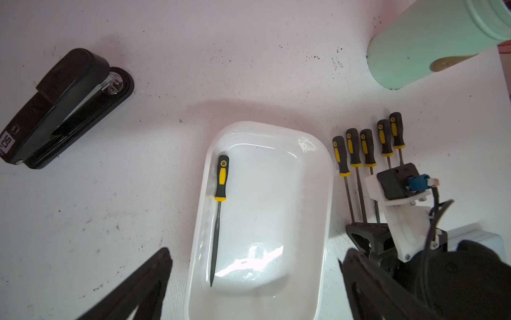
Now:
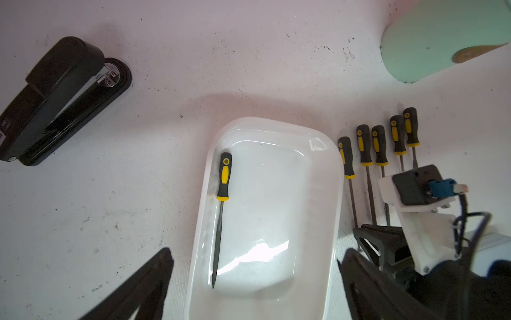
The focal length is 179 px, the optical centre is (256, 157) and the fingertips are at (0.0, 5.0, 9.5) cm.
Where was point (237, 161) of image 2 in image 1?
[234, 163]
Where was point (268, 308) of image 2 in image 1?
[265, 305]
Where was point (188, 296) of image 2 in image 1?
[187, 294]
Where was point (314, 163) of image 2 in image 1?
[306, 165]
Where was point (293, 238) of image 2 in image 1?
[288, 236]
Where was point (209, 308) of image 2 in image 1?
[208, 306]
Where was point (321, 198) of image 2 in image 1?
[314, 197]
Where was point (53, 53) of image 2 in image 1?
[63, 64]
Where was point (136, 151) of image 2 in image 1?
[137, 155]
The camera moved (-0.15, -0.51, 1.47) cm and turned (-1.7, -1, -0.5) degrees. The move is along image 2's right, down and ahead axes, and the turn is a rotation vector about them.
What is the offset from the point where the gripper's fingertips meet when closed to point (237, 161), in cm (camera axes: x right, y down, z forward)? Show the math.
Match in image 1: (234, 163)
Lens distortion: small
With the camera's turn undone = (234, 163) rotated by (1.7, 1, 0.5) degrees = (237, 158)
Disparity in y = 158 − 161 = -3 px, too small to triangulate
Estimated depth ≈ 26.0 cm
Right of the camera = (x − centre x) × depth / focal length = (237 − 256) × 26.0 / 179 = -2.8 cm
Down from the camera = (y − centre y) × depth / focal length = (161 − 157) × 26.0 / 179 = 0.6 cm
Offset = (right, down, depth) − fingertips = (-2.8, 0.6, 26.0) − (0.0, 5.0, 9.5) = (-2.8, -4.4, 16.5) cm
Between the fingers? no
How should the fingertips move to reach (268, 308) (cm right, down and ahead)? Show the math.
Match in image 1: (265, 305)
Lens distortion: small
With the camera's turn undone = (265, 305) rotated by (1.7, 1, 0.5) degrees = (267, 296)
Disparity in y = 296 − 308 = -12 px
Pixels from centre = 296 − 157 = 139 px
Depth = (focal length × move down − pixels from centre × move ahead) / disparity = (179 × (-0.51) − 139 × 1.47) / (-12) = (-91.29 − 204.33) / (-12) = -295.62 / (-12) = 24.6 cm
Right of the camera ≈ 1.6 cm
Down from the camera ≈ 19.5 cm
Offset = (right, down, depth) − fingertips = (1.6, 19.5, 24.6) − (0.0, 5.0, 9.5) = (1.6, 14.5, 15.1) cm
Between the fingers? no
